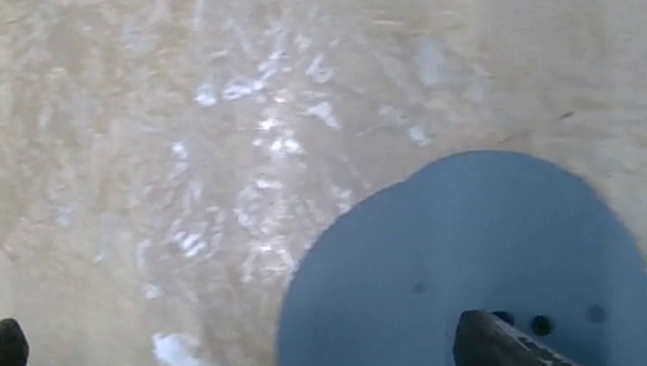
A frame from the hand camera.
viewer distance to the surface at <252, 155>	18.0 cm
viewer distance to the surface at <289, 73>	17.9 cm
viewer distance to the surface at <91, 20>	19.9 cm
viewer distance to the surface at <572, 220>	15.5 cm
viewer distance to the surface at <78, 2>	20.1 cm
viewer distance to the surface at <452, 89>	16.5 cm
